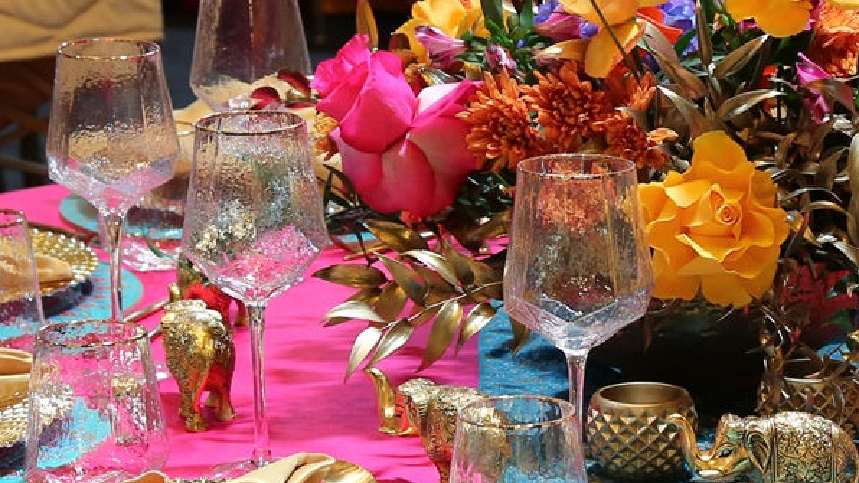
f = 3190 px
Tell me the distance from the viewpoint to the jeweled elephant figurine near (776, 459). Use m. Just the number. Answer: 2.05
